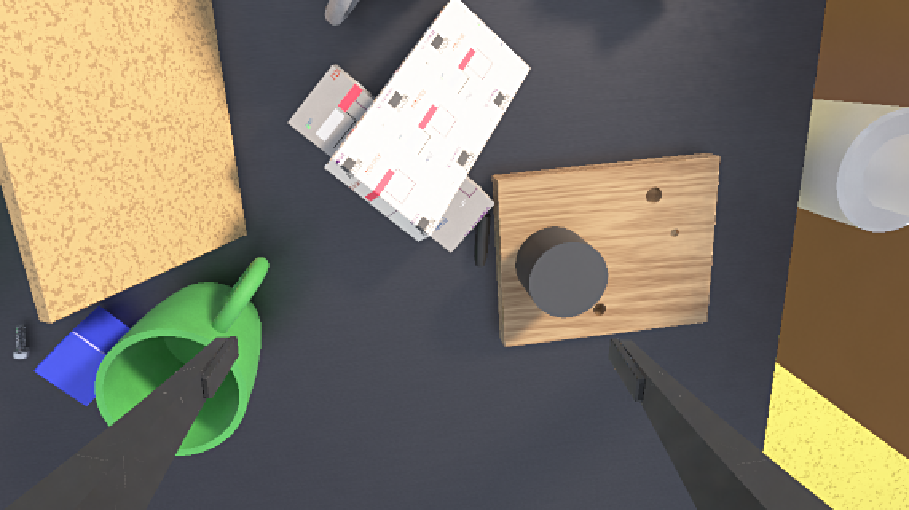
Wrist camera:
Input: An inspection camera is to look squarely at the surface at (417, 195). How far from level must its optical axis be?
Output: 54°
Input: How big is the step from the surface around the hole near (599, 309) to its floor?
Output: 1 centimetre
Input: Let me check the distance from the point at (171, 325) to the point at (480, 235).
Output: 20 centimetres
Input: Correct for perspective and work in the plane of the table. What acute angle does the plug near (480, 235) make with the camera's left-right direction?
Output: 86°
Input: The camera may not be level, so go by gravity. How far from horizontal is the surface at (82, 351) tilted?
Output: 1°
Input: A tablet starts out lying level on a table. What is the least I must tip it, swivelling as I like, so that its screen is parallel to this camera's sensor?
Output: 21°
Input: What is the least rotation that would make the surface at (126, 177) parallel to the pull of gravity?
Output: 27°
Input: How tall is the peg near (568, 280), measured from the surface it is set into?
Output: 4 centimetres
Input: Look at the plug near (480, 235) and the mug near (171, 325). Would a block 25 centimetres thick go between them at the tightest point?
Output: no
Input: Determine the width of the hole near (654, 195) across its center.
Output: 1 centimetre
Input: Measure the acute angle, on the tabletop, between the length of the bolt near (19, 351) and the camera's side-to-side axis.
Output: 79°
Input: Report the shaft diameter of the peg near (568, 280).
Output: 5 centimetres
